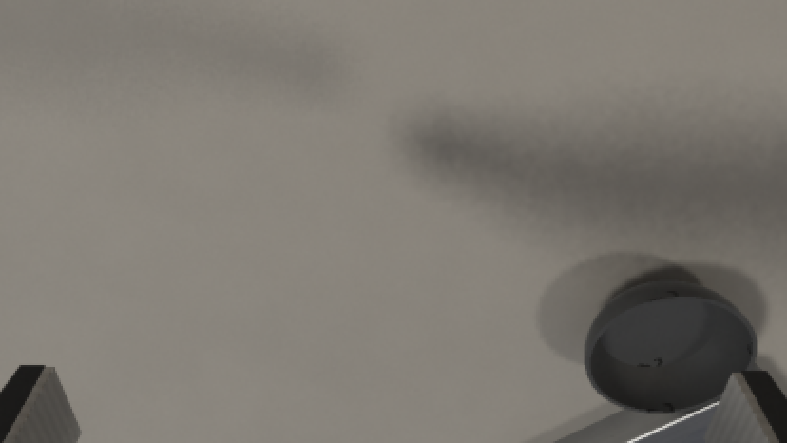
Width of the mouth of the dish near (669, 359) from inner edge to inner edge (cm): 5.3
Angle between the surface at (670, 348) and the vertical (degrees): 90
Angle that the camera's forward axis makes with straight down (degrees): 36
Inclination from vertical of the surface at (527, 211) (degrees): 90
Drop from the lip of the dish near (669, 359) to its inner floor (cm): 1.5
